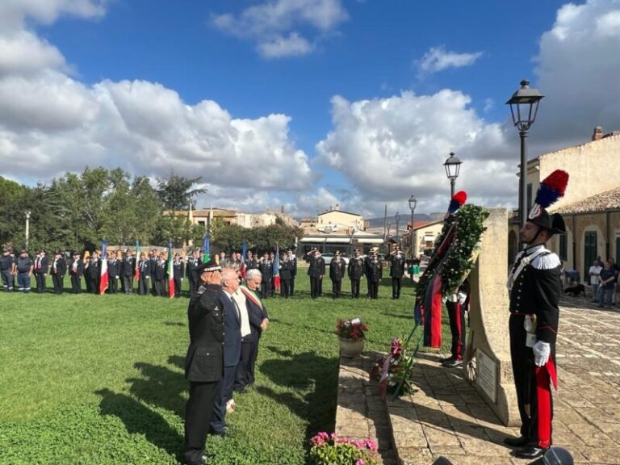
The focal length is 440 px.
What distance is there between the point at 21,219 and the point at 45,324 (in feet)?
135

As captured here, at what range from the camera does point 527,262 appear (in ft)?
11.9

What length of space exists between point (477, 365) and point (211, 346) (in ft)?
9.56

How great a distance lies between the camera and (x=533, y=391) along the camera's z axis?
3.54 metres

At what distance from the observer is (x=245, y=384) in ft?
19.7

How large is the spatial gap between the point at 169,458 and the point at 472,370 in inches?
139

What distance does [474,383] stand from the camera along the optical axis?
5.14 metres

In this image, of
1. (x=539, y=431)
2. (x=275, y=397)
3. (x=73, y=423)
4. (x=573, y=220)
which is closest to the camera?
(x=539, y=431)

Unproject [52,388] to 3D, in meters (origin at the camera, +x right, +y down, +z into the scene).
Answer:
(-3.50, 2.12, 5.96)

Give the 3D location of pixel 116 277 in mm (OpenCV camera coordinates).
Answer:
(-7886, 1827, 17906)

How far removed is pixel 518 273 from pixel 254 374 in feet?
13.8

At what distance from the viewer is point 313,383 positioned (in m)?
6.31

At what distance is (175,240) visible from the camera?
47.6 metres

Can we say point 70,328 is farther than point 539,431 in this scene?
Yes

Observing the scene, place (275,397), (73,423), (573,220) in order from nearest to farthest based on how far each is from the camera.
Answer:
(73,423), (275,397), (573,220)

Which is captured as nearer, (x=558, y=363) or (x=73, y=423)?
(x=73, y=423)

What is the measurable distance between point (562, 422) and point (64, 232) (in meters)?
45.7

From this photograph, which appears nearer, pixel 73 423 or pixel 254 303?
pixel 73 423

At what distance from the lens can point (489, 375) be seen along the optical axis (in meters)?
4.38

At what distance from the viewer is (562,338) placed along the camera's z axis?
891 centimetres

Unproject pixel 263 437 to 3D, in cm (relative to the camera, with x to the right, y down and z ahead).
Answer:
(-48, 211, 454)

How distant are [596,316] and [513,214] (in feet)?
56.0

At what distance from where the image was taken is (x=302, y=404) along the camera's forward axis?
5508mm
